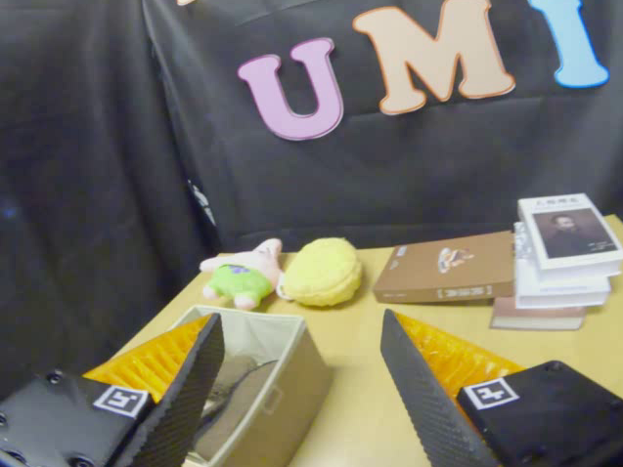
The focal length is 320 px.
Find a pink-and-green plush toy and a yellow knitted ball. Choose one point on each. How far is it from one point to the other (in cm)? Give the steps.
Pink-and-green plush toy: pixel (246, 275), depth ≈ 66.4 cm
Yellow knitted ball: pixel (325, 268), depth ≈ 61.0 cm
Offset in the image plane ≈ 16.7 cm
Depth offset = 66.4 - 61.0 = 5.4 cm
Total distance = sqrt(offset in the image plane^2 + depth offset^2) = sqrt(16.7^2 + 5.4^2) = 17.6 cm
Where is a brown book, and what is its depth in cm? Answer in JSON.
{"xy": [451, 270], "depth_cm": 54.2}
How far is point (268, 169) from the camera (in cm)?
102.9
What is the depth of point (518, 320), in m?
0.39
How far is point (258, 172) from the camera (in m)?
1.05
